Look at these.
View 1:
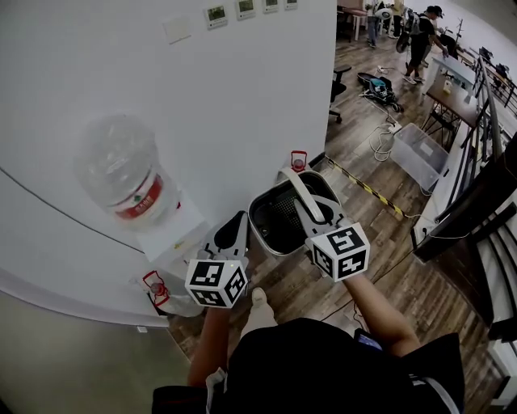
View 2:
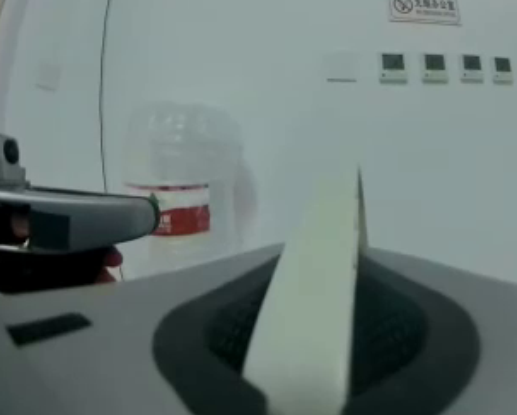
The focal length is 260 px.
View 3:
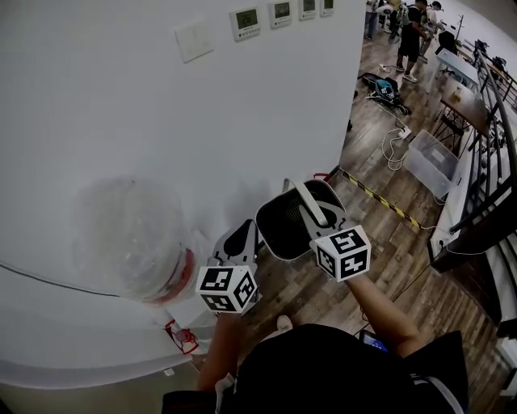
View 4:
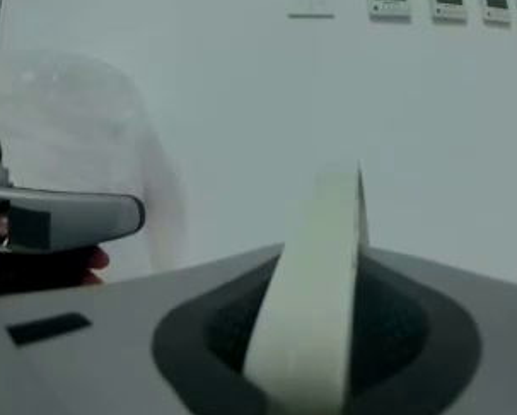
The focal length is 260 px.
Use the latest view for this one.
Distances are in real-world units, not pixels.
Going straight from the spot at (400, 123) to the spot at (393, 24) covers 18.9 centimetres.
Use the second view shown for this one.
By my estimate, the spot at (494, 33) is 46.6 centimetres from the camera.
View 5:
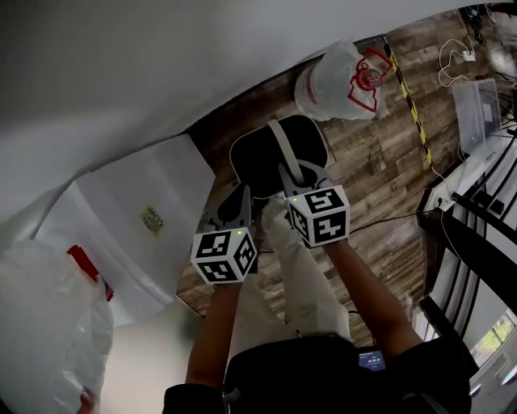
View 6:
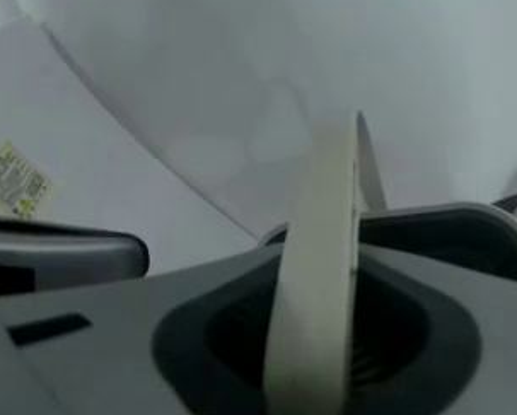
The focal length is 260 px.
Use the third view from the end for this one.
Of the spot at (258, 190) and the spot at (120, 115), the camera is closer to the spot at (120, 115).
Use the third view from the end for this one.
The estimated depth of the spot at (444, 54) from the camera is 33.6 centimetres.
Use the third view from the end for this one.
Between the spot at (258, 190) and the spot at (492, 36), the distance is 57.6 centimetres.
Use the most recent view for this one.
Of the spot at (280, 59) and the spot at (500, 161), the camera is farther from the spot at (500, 161).
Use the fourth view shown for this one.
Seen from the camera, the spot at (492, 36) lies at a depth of 30.4 centimetres.
